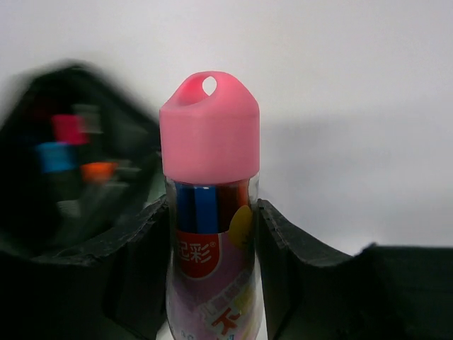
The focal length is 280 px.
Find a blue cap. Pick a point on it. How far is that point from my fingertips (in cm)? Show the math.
Where the fingertips would meet: at (215, 203), depth ≈ 14.9 cm
Blue cap: at (55, 157), depth ≈ 30.3 cm
Forward = object depth - fingertip depth = 30.3 - 14.9 = 15.4 cm
Right of the fingertips ≈ -18.2 cm
Down from the fingertips ≈ -3.3 cm
Total distance = √(forward² + right² + down²) = √(15.4² + (-18.2)² + (-3.3)²) = 24.1 cm
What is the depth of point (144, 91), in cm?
32.8
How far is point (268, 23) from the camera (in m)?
0.313
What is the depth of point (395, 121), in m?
0.307
